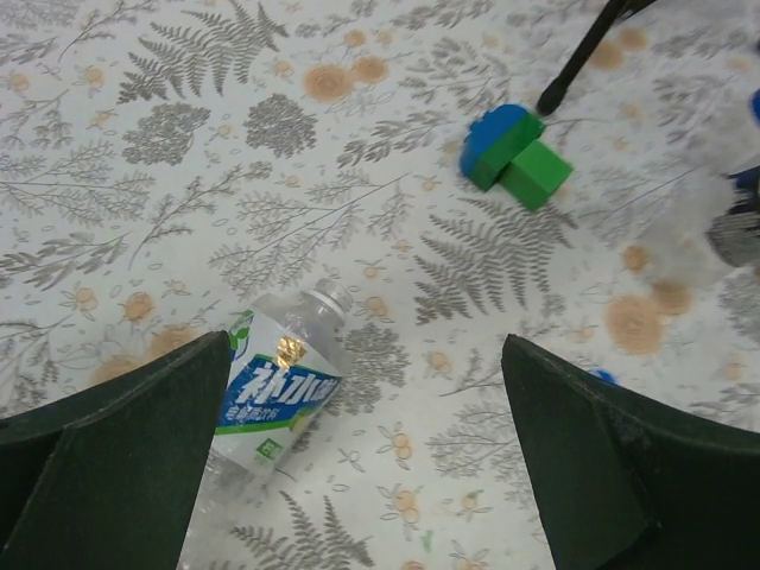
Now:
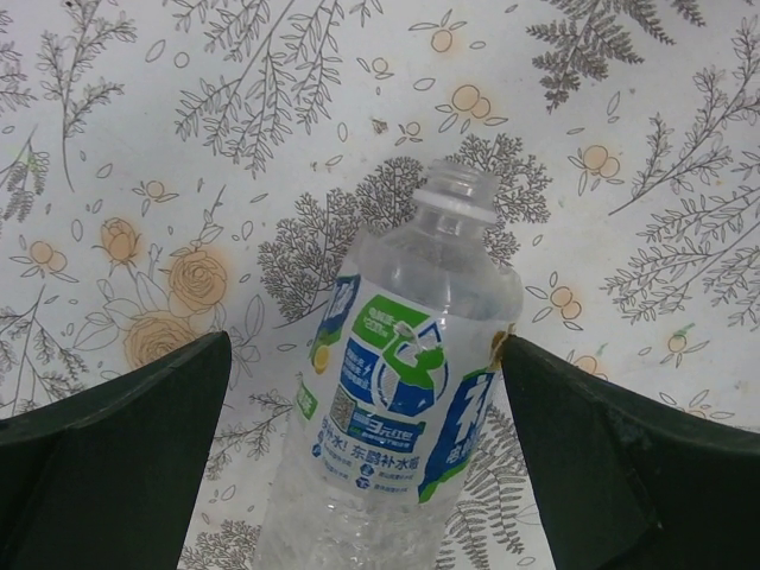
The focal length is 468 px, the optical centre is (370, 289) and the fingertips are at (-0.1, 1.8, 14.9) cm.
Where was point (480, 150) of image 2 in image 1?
[374, 332]
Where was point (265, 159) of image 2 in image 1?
[251, 294]
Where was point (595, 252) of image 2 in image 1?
[427, 417]
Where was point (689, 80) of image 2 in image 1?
[494, 336]
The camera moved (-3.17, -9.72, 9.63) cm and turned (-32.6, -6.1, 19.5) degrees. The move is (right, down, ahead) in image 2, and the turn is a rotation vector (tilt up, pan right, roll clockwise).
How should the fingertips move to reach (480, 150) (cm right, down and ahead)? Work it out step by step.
Match in image 1: (374, 332)
Lens distortion: small
Without the rotation = (374, 332) rotated by (32.6, 6.1, -19.5) degrees = (394, 38)
Disparity in y = 38 - 150 = -112 px
Pixels from centre = 38 - 289 = -251 px
Depth = (focal length * move down - pixels from centre * move ahead) / disparity = (468 * (-9.72) - (-251) * 9.63) / (-112) = (-4548.96 - (-2417.13)) / (-112) = -2131.83 / (-112) = 19.0 cm
Right of the camera = (x - centre x) * depth / focal length = (480 - 370) * 19.0 / 468 = 4.5 cm
Down from the camera = (y - centre y) * depth / focal length = (150 - 289) * 19.0 / 468 = -5.6 cm
Offset = (right, down, depth) - fingertips = (4.5, -5.6, 19.0) - (-0.1, 1.8, 14.9) = (4.6, -7.4, 4.1) cm
Between the fingers? no
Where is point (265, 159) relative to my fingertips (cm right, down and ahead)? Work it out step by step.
Match in image 1: (251, 294)
Lens distortion: small
Without the rotation = (251, 294) rotated by (32.6, 6.1, -19.5) degrees = (250, 46)
Disparity in y = 46 - 159 = -113 px
Pixels from centre = 46 - 289 = -243 px
Depth = (focal length * move down - pixels from centre * move ahead) / disparity = (468 * (-9.72) - (-243) * 9.63) / (-113) = (-4548.96 - (-2340.09)) / (-113) = -2208.87 / (-113) = 19.5 cm
Right of the camera = (x - centre x) * depth / focal length = (265 - 370) * 19.5 / 468 = -4.4 cm
Down from the camera = (y - centre y) * depth / focal length = (159 - 289) * 19.5 / 468 = -5.4 cm
Offset = (right, down, depth) - fingertips = (-4.4, -5.4, 19.5) - (-0.1, 1.8, 14.9) = (-4.3, -7.2, 4.6) cm
Between the fingers? no
